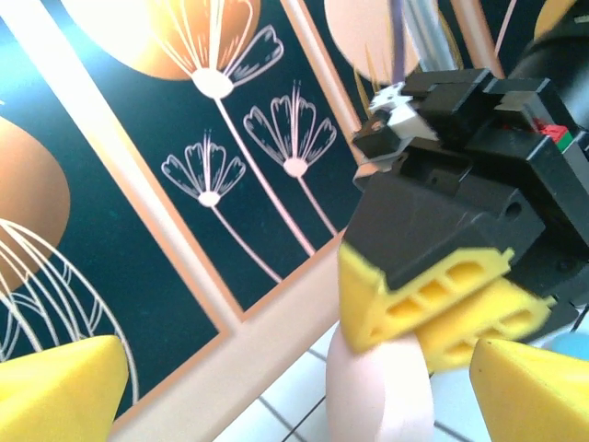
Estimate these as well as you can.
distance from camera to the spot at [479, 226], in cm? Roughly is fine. Approximately 10 centimetres.
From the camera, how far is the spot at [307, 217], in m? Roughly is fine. Approximately 0.58 metres.
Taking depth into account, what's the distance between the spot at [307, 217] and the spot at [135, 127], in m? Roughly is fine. Approximately 0.28 metres.
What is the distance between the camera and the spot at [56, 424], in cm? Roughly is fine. Approximately 7 centimetres.
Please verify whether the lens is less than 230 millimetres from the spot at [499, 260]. Yes.
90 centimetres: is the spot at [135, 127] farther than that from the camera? No.
